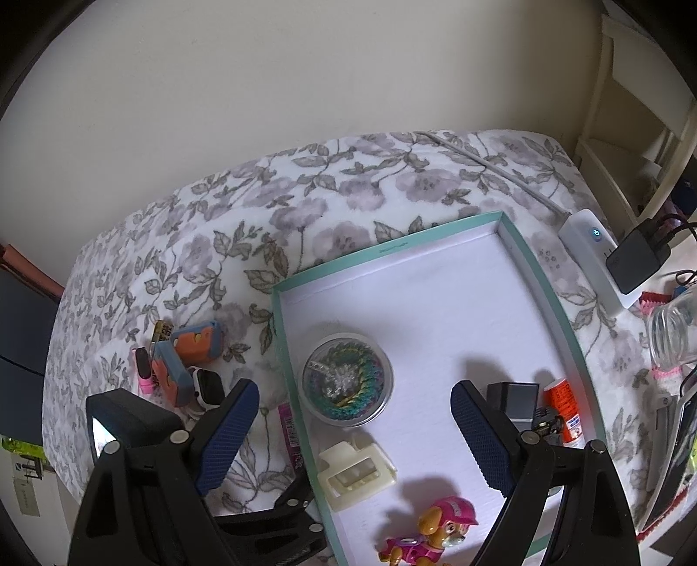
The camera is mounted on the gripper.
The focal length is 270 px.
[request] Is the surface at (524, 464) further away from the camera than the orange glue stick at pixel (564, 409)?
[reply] no
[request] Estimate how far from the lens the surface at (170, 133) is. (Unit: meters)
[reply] 0.31 meters
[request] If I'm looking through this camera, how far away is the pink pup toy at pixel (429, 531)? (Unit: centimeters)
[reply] 13 centimeters
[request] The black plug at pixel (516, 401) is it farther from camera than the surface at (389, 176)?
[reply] no
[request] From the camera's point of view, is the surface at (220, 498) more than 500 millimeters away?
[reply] no
